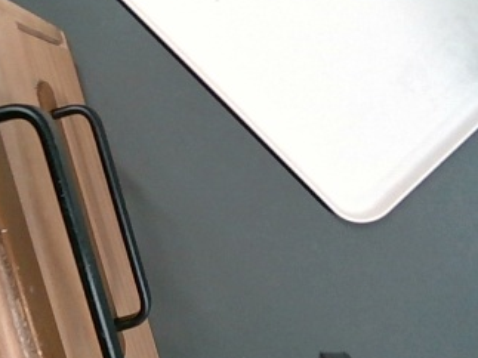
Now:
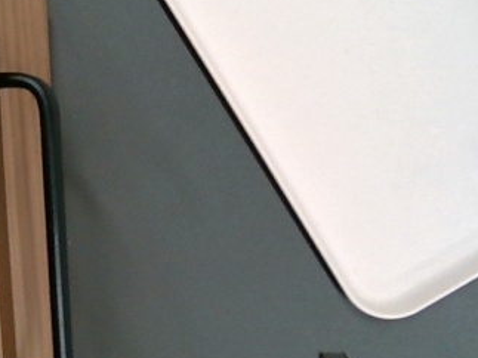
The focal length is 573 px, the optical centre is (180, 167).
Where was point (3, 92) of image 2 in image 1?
[63, 120]
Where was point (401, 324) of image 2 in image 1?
[381, 224]
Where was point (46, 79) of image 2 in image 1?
[86, 105]
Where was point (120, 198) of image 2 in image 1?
[154, 180]
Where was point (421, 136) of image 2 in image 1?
[361, 84]
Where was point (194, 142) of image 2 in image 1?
[198, 127]
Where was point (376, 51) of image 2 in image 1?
[313, 30]
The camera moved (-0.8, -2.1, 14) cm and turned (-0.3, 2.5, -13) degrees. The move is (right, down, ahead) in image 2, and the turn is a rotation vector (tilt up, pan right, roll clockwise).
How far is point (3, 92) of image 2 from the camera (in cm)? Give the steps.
Match in image 1: (63, 120)
Lens distortion: small
With the camera's turn undone = (63, 120) rotated by (0.3, -2.5, 13) degrees = (51, 88)
Disparity in x = 51 - 3 = 48 px
Pixels from centre = 51 - 180 = -129 px
Depth = (focal length * move right - pixels from centre * move ahead) / disparity = (573 * (-0.8) - (-129) * 14) / 48 = (-458.4 - (-1806)) / 48 = 1347.6 / 48 = 28.1 cm
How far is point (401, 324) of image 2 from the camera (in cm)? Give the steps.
Match in image 1: (381, 224)
Lens distortion: small
With the camera's turn undone = (381, 224) rotated by (0.3, -2.5, 13) degrees = (336, 261)
Disparity in x = 336 - 401 = -65 px
Pixels from centre = 336 - 180 = 156 px
Depth = (focal length * move right - pixels from centre * move ahead) / disparity = (573 * (-0.8) - 156 * 14) / (-65) = (-458.4 - 2184) / (-65) = -2642.4 / (-65) = 40.7 cm
